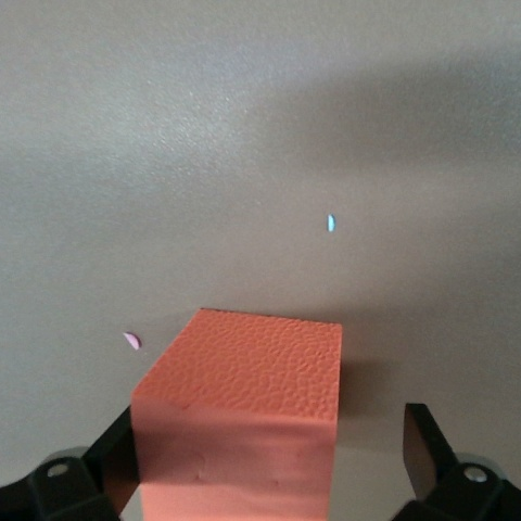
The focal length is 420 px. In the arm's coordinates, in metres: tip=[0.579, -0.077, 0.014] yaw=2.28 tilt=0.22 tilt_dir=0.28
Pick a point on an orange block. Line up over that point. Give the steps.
Orange block: pixel (234, 407)
Going straight down, the gripper lands at: (280, 424)
Gap right in the picture ≈ -0.006 m
Gap up in the picture ≈ 0.034 m
Picture right, in the arm's axes = (cos(yaw), sin(yaw)) = (cos(2.28), sin(2.28)) = (-0.651, 0.759)
Picture up, in the arm's axes = (-sin(yaw), cos(yaw)) = (-0.759, -0.651)
Move = gap right × picture right + gap up × picture up = -0.006 × (-0.651, 0.759) + 0.034 × (-0.759, -0.651) = (-0.022, -0.027) m
New position = tip + move = (0.579, -0.077) + (-0.022, -0.027) = (0.557, -0.104) m
Length of the move = √((-0.022)² + (-0.027)²) = 0.035 m
Lined up before the move (within 0.02 m)? 0.035 ≥ 0.02, so no
